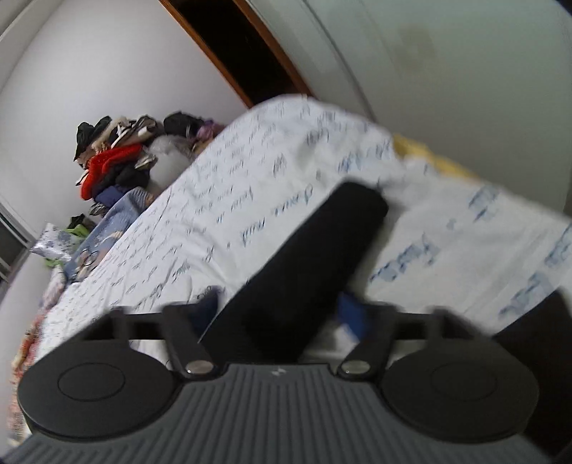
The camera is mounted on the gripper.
Prompt: Tell me how far into the scene the spot at pixel (422, 95) sits, measured from the camera.
A: 402.5 cm
B: 99.0 cm
C: 199.7 cm
D: 49.1 cm
Response: D

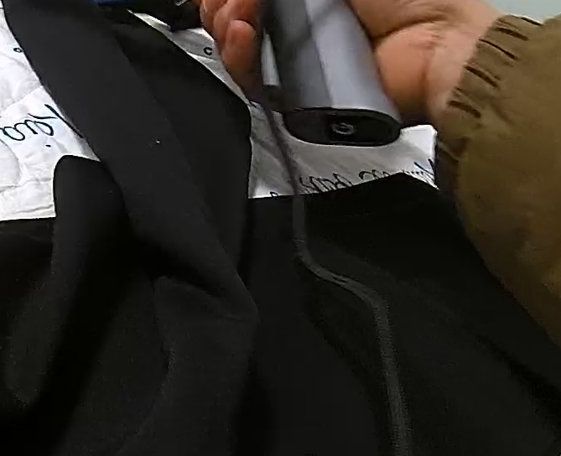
Prompt: Tell me how far into the scene the spot at pixel (346, 190) sits, measured from the camera.
A: 63.0 cm
B: 30.2 cm
Response: B

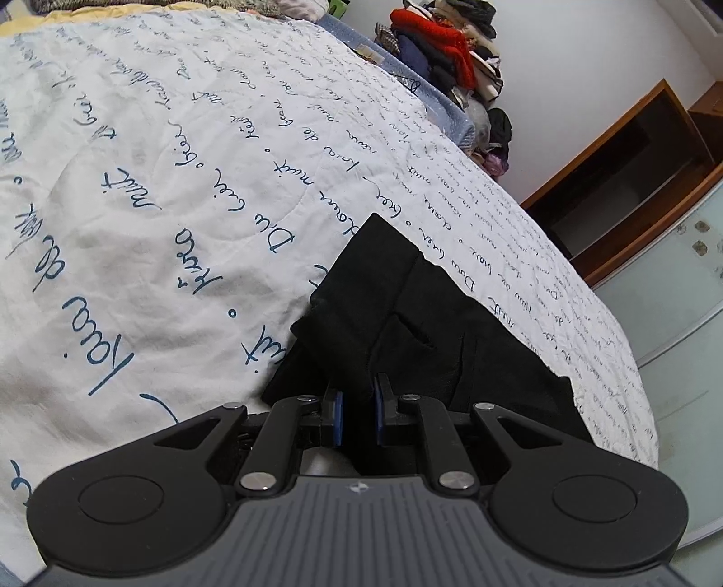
Prompt: Tell me how far into the scene the spot at pixel (236, 448) sits, measured from the camera.
A: 7.9 cm
B: 4.7 cm
C: 2.8 cm
Response: A

